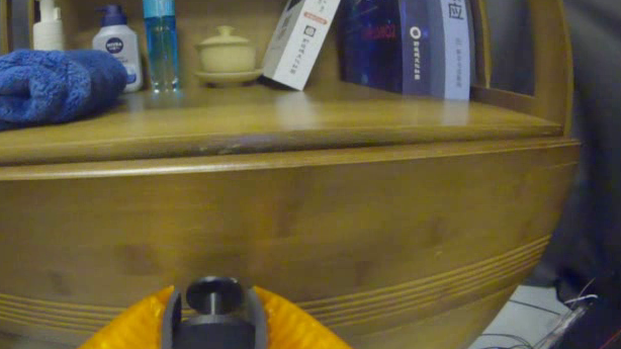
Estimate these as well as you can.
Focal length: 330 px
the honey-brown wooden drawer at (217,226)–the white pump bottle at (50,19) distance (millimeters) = 413
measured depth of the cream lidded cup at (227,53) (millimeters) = 347
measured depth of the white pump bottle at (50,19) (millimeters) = 284
